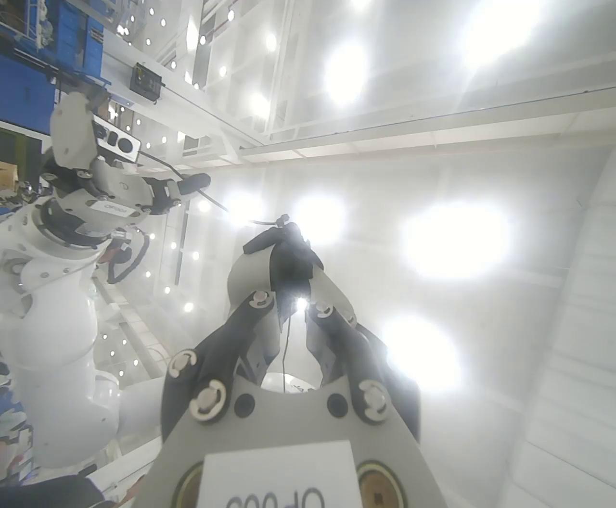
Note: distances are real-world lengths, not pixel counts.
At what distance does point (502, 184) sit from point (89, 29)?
6.86 meters

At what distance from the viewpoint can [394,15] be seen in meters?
2.95

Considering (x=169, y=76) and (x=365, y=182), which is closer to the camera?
(x=365, y=182)

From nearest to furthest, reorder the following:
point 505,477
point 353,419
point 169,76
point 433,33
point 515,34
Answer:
1. point 353,419
2. point 515,34
3. point 433,33
4. point 505,477
5. point 169,76

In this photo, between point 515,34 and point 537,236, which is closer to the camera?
point 515,34

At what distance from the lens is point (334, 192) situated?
157.39 inches

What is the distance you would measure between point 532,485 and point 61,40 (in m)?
10.10

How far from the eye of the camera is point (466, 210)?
305.3cm

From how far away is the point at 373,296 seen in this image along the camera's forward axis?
3.77 metres

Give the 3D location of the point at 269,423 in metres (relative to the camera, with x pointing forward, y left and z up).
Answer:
(0.061, 0.007, -0.048)

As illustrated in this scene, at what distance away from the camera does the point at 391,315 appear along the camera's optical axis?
3.67 meters

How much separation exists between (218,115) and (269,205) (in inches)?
94.52

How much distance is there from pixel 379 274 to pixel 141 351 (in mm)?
5785

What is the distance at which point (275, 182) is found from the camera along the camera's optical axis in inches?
185.42

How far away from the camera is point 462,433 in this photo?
11.132ft

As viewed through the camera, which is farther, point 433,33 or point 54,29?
point 54,29

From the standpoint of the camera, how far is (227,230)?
5.13m

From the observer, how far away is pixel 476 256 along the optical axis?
120.70 inches

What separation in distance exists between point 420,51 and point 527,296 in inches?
140.23

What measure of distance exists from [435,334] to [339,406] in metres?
4.18

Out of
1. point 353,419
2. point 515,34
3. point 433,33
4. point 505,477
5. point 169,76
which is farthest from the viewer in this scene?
point 169,76

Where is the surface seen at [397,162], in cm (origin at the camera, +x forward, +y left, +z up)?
(343.5, -161.6, 143.4)

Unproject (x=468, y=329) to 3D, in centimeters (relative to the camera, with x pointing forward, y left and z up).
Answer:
(320.4, -256.9, -115.3)
